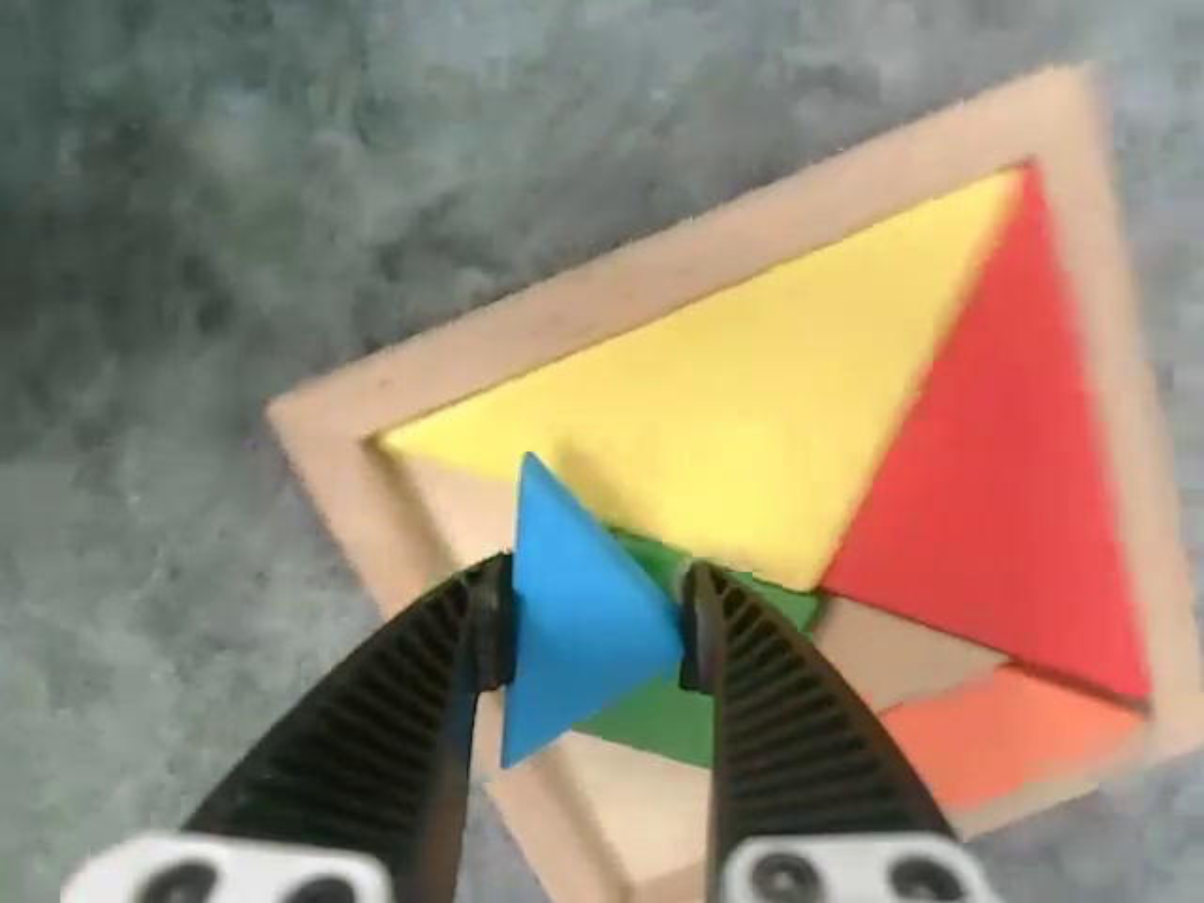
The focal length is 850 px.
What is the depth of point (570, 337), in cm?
12.1
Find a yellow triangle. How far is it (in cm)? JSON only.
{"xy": [725, 431], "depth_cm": 12.8}
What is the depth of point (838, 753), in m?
0.088
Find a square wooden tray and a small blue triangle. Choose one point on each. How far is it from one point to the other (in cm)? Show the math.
Square wooden tray: pixel (399, 544), depth: about 13.0 cm
Small blue triangle: pixel (599, 631), depth: about 11.4 cm
Offset across the image: about 3.2 cm
Depth offset = 13.0 - 11.4 = 1.6 cm
Total distance = sqrt(offset across the image^2 + depth offset^2) = sqrt(3.2^2 + 1.6^2) = 3.6 cm
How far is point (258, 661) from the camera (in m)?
0.137
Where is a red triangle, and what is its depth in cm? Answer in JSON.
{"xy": [981, 537], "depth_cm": 13.8}
